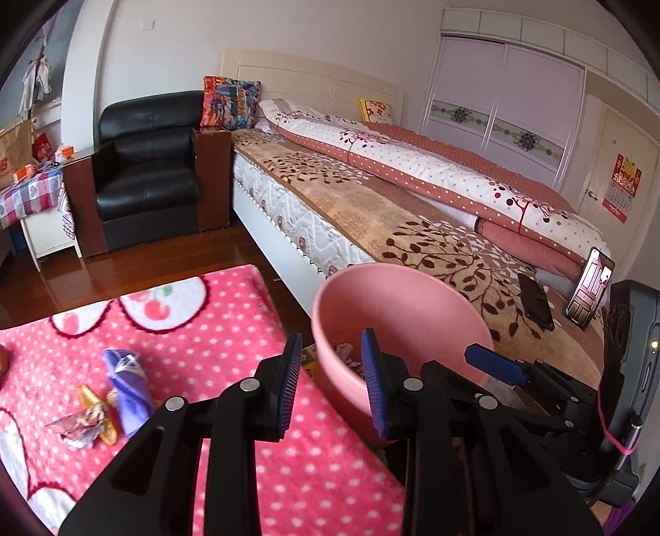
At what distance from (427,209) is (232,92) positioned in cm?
143.4

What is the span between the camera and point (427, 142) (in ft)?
4.915

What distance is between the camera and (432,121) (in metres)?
2.441

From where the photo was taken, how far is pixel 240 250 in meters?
1.188

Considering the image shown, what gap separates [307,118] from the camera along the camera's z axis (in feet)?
3.744

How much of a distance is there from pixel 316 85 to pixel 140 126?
131.7 centimetres

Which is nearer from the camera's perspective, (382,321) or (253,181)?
(382,321)

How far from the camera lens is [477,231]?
21.71 inches

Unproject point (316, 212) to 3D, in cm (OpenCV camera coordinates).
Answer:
(-3.9, -15.4, 64.6)

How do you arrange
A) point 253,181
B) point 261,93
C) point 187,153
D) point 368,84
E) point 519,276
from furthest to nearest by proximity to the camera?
point 368,84
point 261,93
point 187,153
point 253,181
point 519,276

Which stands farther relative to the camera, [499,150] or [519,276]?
[499,150]

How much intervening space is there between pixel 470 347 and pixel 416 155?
640mm

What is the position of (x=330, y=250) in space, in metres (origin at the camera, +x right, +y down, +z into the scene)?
(-0.001, -0.053, 0.623)

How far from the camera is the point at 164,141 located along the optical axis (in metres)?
1.127

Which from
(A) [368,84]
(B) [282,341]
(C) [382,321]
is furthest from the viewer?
(A) [368,84]

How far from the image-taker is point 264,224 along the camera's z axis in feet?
3.139

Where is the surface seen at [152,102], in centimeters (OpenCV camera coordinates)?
(-112.1, -106.2, 101.7)

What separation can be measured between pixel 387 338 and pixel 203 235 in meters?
1.166

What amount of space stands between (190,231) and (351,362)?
1.163 metres

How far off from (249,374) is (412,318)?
0.847 feet

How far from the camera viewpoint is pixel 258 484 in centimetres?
13.8

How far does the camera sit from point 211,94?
1150 mm
